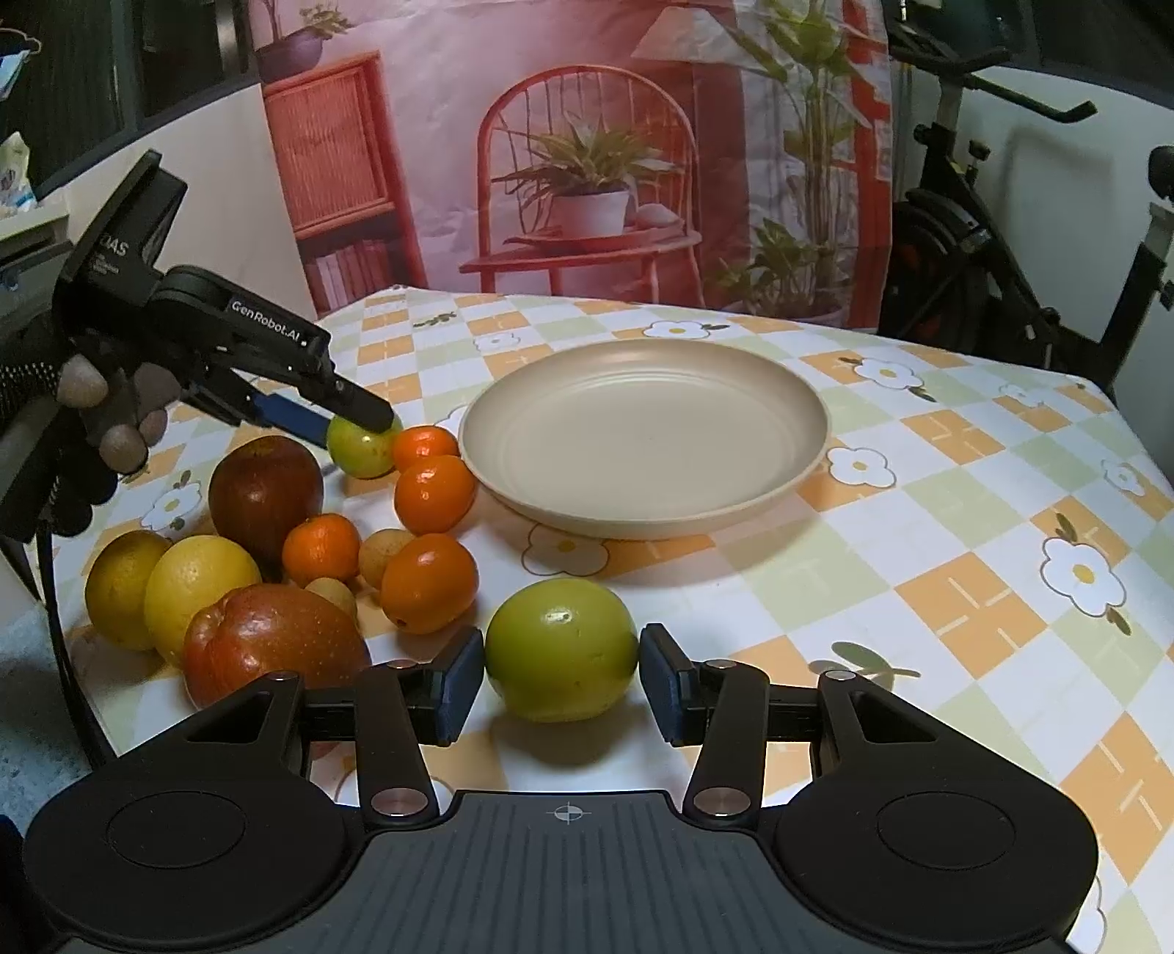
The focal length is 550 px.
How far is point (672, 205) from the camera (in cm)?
90.1
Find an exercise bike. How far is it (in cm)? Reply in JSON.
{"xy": [952, 249], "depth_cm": 87.4}
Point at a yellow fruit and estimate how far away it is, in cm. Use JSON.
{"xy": [116, 584], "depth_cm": 18.3}
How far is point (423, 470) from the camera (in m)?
0.252
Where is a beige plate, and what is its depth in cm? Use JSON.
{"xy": [646, 439], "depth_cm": 29.9}
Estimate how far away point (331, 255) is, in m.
0.820
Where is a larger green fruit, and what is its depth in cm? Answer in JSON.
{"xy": [560, 643], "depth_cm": 13.0}
